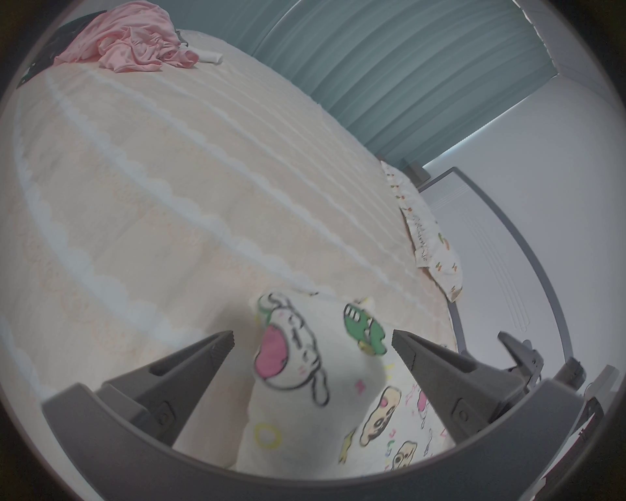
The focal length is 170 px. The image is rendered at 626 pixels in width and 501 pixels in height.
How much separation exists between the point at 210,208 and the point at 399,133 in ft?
5.29

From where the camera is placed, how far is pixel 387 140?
1210 millimetres

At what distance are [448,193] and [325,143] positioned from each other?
3.311 feet

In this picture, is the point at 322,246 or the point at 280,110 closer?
the point at 322,246

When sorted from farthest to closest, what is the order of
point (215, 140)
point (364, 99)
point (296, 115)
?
point (364, 99) > point (296, 115) > point (215, 140)

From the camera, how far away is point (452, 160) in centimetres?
100.1

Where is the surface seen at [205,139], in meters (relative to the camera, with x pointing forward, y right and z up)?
(0.143, -0.114, 0.120)

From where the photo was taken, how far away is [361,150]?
782 mm

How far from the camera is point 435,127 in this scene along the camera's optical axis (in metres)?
1.01

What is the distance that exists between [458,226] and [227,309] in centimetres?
110.4

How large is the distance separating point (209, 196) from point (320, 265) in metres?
0.12

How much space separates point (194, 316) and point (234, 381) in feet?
0.15

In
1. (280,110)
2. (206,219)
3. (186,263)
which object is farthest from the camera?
(280,110)

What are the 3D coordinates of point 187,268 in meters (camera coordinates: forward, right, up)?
(0.091, -0.077, -0.011)

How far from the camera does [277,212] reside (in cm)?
16.7

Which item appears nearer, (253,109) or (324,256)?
(324,256)

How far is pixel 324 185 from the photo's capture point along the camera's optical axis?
268 millimetres

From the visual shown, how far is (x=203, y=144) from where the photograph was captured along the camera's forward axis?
0.456ft

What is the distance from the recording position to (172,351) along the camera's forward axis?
0.07 metres

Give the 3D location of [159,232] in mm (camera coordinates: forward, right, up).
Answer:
(86, -98, 12)

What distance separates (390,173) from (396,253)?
0.68 meters

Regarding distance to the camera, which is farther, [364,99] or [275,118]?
[364,99]

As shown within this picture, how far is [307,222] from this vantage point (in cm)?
19.0
